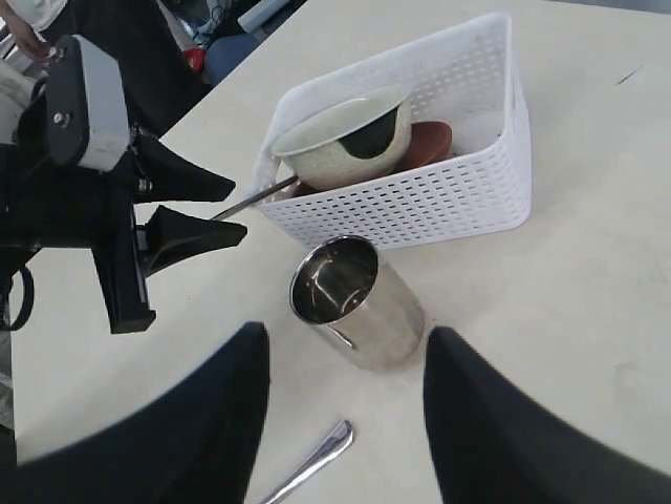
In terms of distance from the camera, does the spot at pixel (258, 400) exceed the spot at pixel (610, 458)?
Yes
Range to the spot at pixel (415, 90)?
About 48.3 cm.
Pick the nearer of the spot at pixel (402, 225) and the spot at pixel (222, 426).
The spot at pixel (222, 426) is nearer.
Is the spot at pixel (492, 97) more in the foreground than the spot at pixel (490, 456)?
No
